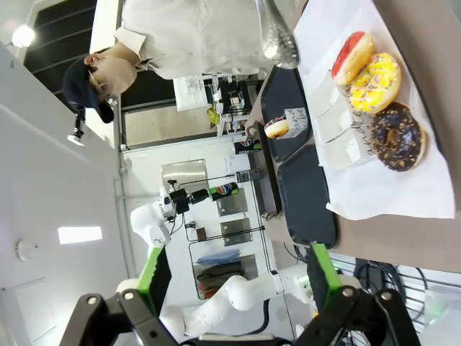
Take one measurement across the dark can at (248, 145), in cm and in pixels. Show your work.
Actual span ≈ 11.0 cm
Edge pixels: (234, 148), (260, 144)
Apparent span = √((260 − 234)² + (148 − 144)²) = 26 px
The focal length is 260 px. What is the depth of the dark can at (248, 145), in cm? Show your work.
Depth = focal length × actual span / apparent span = 260 × 11.0 / 26 = 110.0 cm
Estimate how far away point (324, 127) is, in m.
0.459
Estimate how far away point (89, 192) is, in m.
2.532
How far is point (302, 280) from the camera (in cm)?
102.9
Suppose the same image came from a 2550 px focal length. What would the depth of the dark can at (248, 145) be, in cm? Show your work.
Depth = focal length × actual span / apparent span = 2550 × 11.0 / 26 = 1078.8 cm
